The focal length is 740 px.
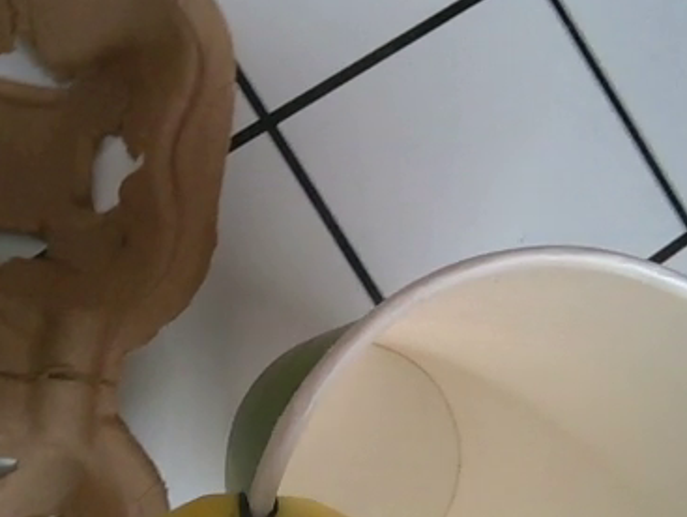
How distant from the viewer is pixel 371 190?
22.3 cm

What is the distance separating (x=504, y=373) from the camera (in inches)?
6.00

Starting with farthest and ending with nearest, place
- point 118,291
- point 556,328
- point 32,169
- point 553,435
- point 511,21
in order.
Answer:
point 511,21 > point 32,169 > point 118,291 > point 553,435 > point 556,328

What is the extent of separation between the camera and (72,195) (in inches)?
7.77

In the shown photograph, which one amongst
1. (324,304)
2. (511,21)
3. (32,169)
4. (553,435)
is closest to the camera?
(553,435)

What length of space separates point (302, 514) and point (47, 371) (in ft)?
0.319

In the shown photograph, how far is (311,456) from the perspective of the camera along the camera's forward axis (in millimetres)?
171

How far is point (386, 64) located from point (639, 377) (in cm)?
13.1

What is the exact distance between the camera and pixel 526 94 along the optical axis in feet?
0.781

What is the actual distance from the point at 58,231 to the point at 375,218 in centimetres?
9.1

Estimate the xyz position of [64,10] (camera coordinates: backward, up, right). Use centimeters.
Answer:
(-17.5, 6.1, -6.8)

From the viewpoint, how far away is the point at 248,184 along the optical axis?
21.3 centimetres

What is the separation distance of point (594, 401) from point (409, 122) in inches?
4.47

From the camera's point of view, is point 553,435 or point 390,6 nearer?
point 553,435

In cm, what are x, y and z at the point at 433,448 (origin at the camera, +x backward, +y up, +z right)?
(-17.8, -4.5, 2.1)

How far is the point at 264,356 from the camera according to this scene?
21.2cm

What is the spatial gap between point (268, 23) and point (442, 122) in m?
0.060

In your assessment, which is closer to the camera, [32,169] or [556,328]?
[556,328]

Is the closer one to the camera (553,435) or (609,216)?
(553,435)

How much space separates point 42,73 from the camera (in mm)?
196

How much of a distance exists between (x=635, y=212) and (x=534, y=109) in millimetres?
46

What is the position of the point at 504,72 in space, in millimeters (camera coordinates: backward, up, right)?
(-236, 57, 49)

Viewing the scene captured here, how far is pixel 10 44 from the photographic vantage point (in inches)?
7.36
